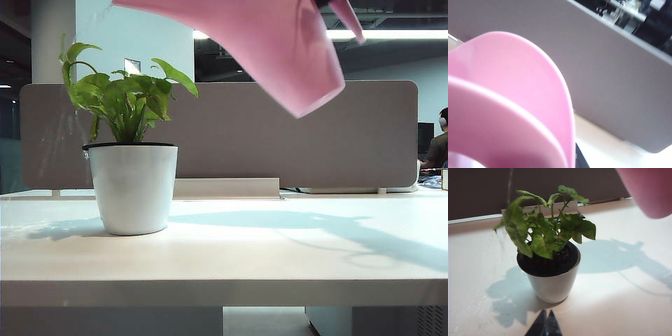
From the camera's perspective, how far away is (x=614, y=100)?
1.883ft

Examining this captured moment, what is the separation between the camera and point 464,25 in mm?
607

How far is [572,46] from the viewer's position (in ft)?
1.705

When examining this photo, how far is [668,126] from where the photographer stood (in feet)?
1.842

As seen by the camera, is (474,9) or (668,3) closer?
(474,9)

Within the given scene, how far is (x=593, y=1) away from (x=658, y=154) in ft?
7.942

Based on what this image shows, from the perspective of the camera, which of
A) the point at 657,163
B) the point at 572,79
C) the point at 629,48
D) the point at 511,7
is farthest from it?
the point at 657,163

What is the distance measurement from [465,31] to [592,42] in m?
0.441

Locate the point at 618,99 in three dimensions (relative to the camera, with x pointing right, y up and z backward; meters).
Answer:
(0.187, -0.049, -0.567)

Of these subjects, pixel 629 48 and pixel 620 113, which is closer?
pixel 629 48

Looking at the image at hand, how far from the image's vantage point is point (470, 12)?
0.573 m

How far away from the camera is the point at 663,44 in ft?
9.573

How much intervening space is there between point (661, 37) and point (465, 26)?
9.991 feet

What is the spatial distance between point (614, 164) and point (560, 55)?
0.387 meters

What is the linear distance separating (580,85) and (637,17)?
2.981 meters

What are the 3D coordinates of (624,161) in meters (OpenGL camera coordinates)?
(0.215, -0.258, -0.600)

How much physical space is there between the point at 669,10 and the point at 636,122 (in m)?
2.904

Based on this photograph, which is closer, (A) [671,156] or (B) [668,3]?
(A) [671,156]

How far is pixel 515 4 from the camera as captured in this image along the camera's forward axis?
511 mm

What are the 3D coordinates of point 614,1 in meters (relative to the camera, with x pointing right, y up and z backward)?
(0.952, 1.447, -3.083)

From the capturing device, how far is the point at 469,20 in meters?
0.590

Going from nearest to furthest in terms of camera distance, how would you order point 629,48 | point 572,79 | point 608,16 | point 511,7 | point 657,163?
point 629,48 < point 511,7 < point 572,79 < point 657,163 < point 608,16

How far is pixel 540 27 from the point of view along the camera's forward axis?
52.1cm
